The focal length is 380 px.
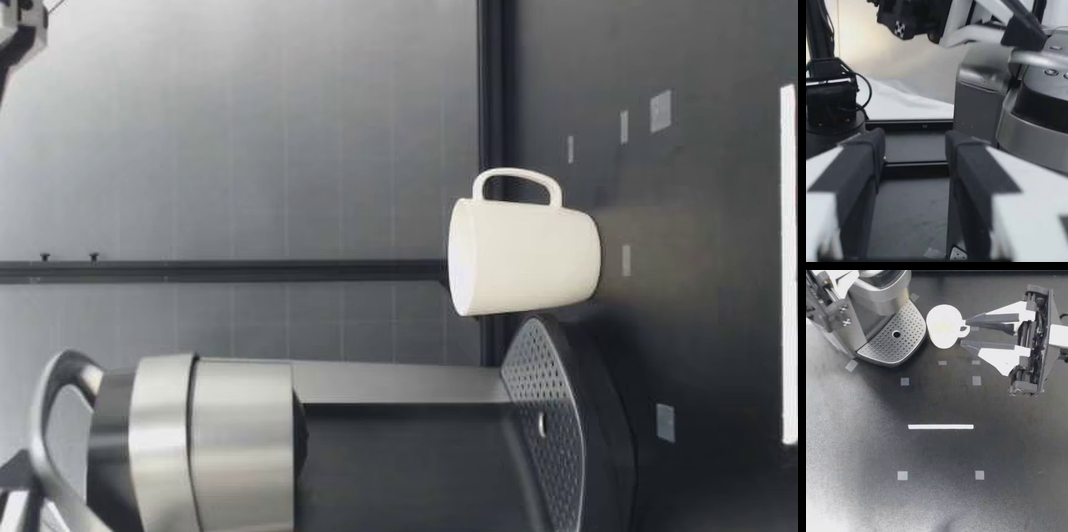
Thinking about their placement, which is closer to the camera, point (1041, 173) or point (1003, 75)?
point (1041, 173)

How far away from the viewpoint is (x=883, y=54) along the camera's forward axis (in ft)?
3.409

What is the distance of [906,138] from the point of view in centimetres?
83.9

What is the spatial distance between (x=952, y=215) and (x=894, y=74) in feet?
2.065

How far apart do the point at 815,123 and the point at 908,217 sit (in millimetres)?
224

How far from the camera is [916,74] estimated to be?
105.5 cm

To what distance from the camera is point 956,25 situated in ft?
1.144

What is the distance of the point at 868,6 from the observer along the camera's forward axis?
968 millimetres

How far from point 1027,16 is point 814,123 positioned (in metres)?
0.436

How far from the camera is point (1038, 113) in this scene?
30.0 cm

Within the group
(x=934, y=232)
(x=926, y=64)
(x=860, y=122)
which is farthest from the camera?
(x=926, y=64)

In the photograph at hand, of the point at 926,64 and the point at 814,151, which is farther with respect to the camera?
the point at 926,64

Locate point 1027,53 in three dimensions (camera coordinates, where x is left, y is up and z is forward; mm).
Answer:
(-75, 65, 321)

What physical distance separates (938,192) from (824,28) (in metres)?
0.341

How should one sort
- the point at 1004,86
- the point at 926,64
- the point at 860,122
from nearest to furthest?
the point at 1004,86 → the point at 860,122 → the point at 926,64

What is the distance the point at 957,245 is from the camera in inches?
20.88

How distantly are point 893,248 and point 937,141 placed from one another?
33.4 cm

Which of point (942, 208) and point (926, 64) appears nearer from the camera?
point (942, 208)

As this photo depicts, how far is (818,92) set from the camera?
1.978 feet

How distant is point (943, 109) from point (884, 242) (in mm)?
506

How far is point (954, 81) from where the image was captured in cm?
104.9

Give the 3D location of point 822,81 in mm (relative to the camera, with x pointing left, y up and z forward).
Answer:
(188, 81, 620)

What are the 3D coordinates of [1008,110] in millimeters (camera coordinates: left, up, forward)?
(-60, 17, 324)
